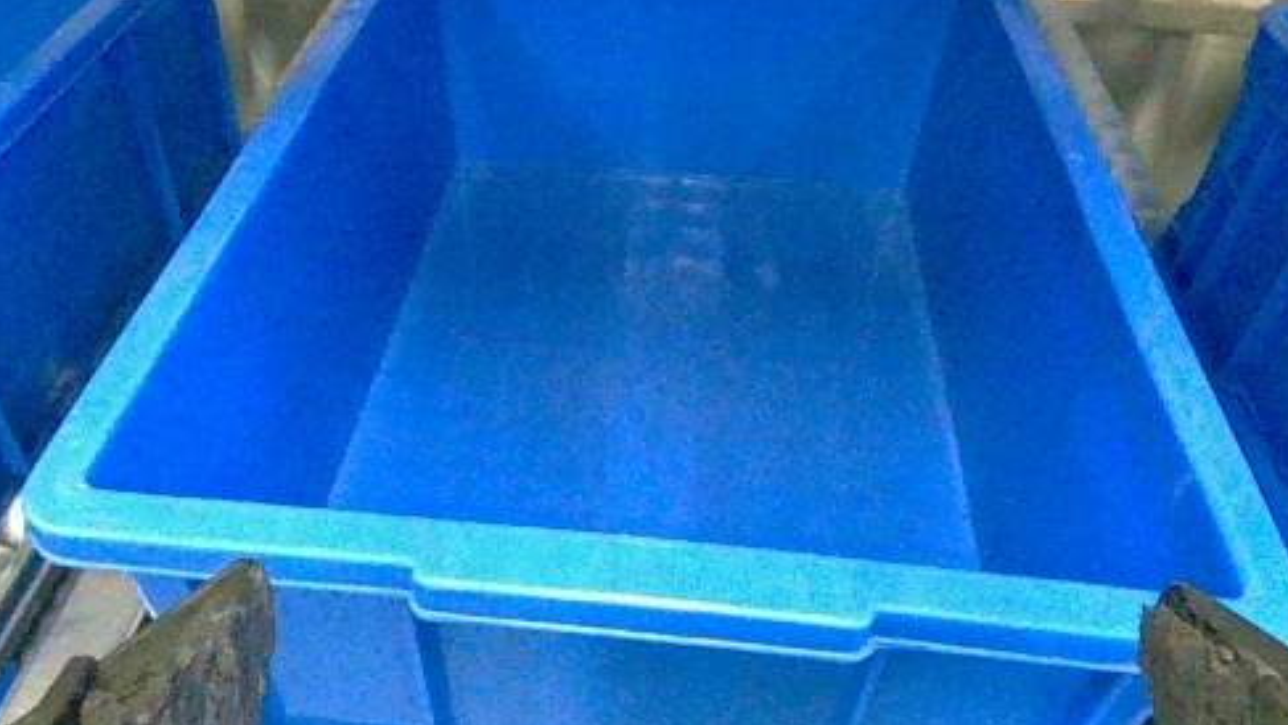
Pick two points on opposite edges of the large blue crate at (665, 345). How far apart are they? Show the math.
Physical span ≈ 34.2 cm
Edge pixels: (142, 314), (1219, 415)
Span in the image = sqrt((1219 - 142)^2 + (415 - 314)^2) = 1082 px
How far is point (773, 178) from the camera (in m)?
0.735
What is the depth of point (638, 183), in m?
0.738
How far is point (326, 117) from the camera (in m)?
0.490
